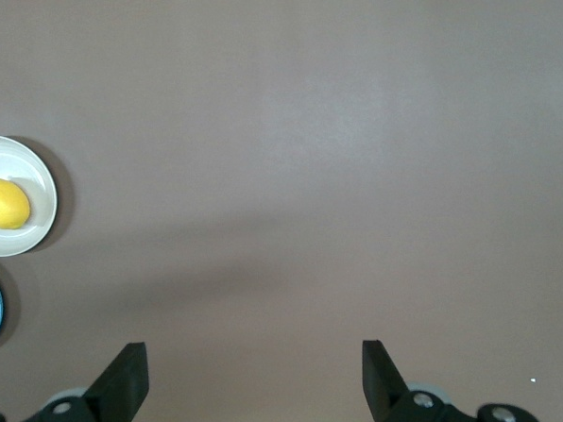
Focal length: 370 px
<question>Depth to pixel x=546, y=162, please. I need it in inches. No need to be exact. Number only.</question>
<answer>24</answer>
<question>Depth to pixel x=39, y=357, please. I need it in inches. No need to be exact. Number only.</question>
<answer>25</answer>
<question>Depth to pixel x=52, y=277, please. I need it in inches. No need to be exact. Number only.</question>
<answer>25</answer>
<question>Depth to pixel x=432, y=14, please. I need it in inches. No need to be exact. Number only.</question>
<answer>23</answer>
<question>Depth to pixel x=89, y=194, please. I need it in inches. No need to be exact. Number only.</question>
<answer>24</answer>
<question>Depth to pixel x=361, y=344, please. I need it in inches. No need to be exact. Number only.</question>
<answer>25</answer>
